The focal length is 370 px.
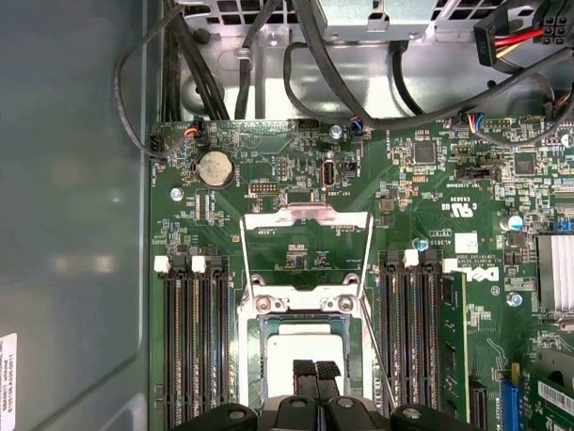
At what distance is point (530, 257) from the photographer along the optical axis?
0.701 ft

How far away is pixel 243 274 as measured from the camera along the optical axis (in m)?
0.215

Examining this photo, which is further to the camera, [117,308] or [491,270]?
[491,270]

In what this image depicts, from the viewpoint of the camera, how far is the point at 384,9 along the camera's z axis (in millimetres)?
141

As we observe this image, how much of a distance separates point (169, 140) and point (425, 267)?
164 mm

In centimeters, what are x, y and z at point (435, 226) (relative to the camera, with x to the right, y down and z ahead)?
(8.6, 0.6, 21.6)

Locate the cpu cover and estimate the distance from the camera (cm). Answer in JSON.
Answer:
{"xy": [305, 214], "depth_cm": 21.6}

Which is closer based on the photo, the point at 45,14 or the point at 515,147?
the point at 45,14

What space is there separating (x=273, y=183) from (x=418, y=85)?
0.367ft

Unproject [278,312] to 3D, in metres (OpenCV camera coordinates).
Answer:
(-0.005, 0.055, 0.210)

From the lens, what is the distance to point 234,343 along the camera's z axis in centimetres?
21.2

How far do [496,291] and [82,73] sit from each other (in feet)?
0.782

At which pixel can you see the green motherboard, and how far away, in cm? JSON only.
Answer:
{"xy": [427, 202], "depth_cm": 21.7}

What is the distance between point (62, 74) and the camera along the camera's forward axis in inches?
5.65

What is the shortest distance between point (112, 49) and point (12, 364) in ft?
0.479

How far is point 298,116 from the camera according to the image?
0.770 ft

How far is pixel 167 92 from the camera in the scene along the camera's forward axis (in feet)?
0.780

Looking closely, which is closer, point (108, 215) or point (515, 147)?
point (108, 215)

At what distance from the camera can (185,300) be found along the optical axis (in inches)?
8.37
